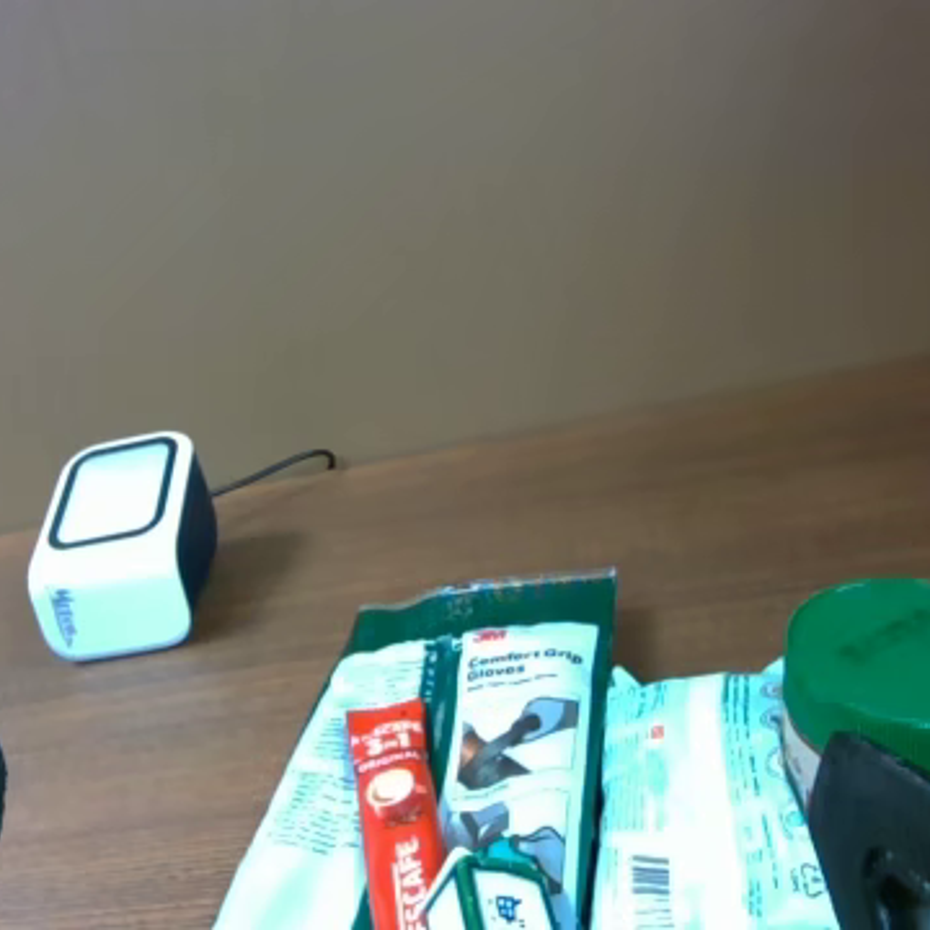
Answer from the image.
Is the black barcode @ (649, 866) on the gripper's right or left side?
right
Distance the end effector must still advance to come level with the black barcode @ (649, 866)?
113 mm
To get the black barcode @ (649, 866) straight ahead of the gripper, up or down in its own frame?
down
